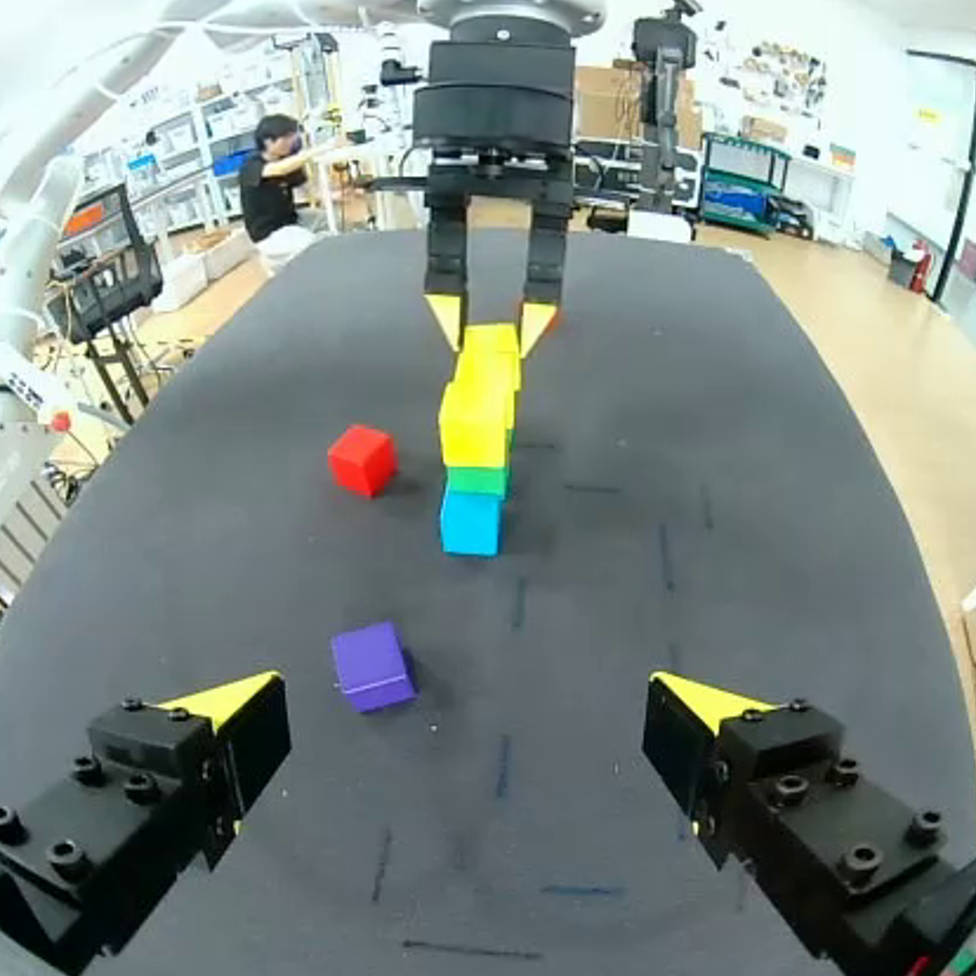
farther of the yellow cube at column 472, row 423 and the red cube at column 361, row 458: The red cube
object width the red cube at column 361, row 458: 0.040 m
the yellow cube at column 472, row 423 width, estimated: 0.031 m
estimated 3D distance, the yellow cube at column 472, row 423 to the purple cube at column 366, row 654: 0.116 m
